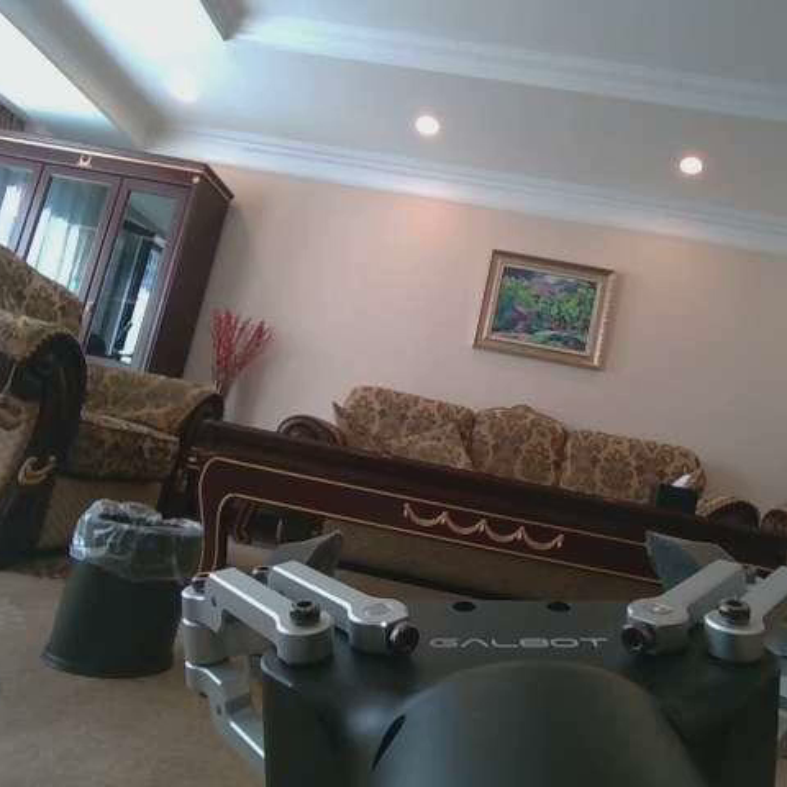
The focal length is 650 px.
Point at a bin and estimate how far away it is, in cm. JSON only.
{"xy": [120, 581], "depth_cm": 114.8}
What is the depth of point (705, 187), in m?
3.883
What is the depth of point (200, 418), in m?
2.627
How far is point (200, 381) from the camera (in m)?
4.047
